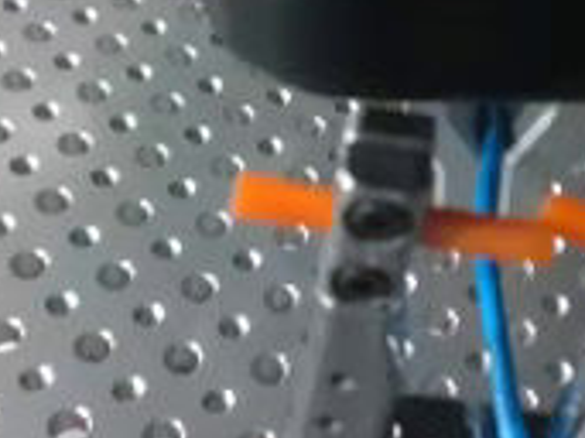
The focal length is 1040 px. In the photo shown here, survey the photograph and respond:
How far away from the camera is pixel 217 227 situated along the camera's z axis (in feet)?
0.892

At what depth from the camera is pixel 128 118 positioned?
0.291 metres

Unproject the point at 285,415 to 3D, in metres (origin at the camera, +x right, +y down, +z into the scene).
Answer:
(-0.001, 0.044, 0.238)

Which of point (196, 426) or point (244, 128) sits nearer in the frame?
point (196, 426)

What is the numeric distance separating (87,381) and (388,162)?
0.188m

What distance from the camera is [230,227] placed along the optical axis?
27.0 cm

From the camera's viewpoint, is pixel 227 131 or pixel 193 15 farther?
pixel 193 15

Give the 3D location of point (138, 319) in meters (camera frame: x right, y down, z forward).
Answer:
(-0.036, 0.024, 0.254)

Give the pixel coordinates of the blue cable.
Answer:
(497, 299)

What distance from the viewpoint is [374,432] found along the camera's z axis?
8.7cm

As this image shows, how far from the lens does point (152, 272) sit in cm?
25.9

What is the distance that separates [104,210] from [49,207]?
14 mm

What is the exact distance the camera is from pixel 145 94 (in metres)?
0.296

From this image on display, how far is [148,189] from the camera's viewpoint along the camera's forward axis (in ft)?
0.902

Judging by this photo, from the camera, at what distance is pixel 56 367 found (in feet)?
0.794

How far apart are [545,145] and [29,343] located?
0.151 meters

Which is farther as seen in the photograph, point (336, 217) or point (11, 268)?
point (11, 268)
